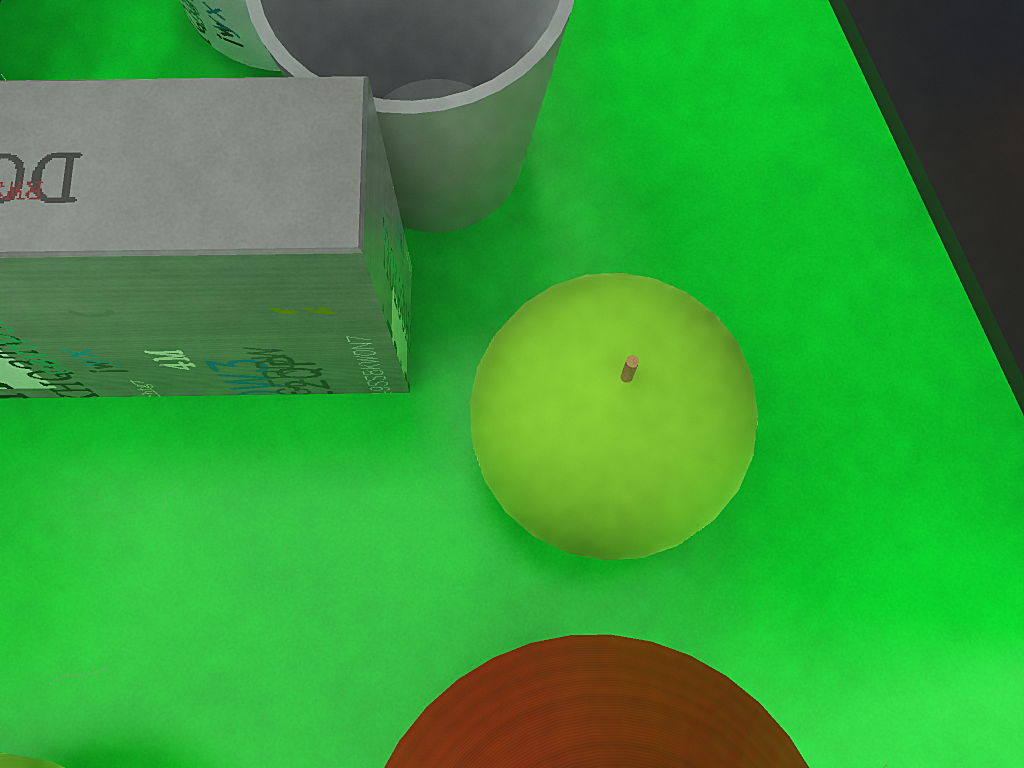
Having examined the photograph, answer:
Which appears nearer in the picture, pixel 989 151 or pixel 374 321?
pixel 374 321

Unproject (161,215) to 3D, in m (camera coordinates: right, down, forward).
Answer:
(-0.063, -0.030, 0.180)

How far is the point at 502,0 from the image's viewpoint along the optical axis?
0.251 m

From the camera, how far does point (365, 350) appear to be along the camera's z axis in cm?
23.0

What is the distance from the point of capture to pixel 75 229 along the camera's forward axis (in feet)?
0.587

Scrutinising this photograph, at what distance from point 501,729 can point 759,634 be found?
0.141m

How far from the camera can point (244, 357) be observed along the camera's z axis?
0.234m

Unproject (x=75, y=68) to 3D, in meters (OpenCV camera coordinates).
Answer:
(-0.128, -0.093, 0.293)

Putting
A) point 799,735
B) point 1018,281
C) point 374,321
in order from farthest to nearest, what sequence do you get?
1. point 1018,281
2. point 799,735
3. point 374,321

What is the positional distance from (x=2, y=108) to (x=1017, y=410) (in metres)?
0.249

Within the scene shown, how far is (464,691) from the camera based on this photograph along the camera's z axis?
13.3 centimetres

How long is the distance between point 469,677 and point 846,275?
184 mm

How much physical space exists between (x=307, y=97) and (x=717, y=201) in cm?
13.5

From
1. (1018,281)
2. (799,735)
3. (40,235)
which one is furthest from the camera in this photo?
(1018,281)

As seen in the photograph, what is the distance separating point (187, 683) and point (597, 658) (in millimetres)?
147

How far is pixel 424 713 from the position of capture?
135 millimetres

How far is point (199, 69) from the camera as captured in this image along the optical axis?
0.962 feet

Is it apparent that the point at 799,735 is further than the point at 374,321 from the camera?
Yes

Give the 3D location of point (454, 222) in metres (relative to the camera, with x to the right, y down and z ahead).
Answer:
(-0.016, -0.044, 0.272)

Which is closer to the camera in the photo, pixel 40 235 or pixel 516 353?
pixel 40 235

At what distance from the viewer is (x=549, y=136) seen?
28.7 cm

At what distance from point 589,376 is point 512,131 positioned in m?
0.065

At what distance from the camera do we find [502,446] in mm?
211
